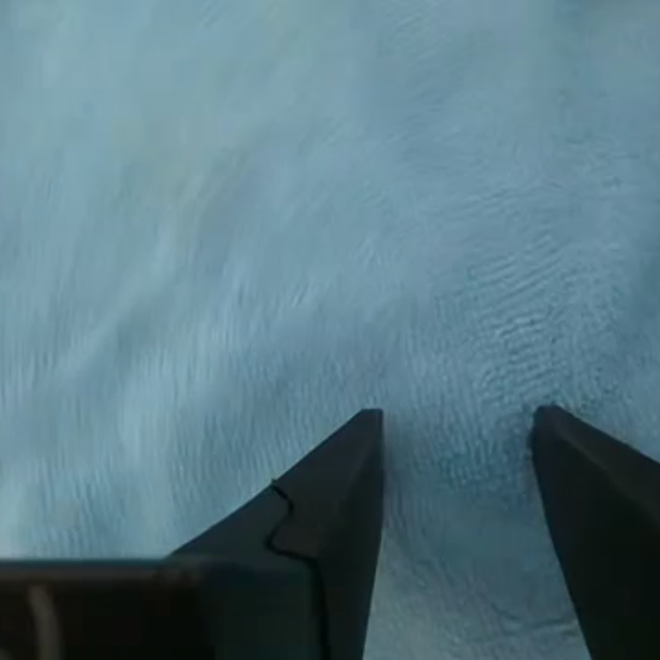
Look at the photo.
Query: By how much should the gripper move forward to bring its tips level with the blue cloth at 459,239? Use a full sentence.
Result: Along the tool axis, the blue cloth at 459,239 sits beyond the tool tip by 1.9 cm.
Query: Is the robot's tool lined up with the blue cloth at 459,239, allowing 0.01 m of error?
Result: no
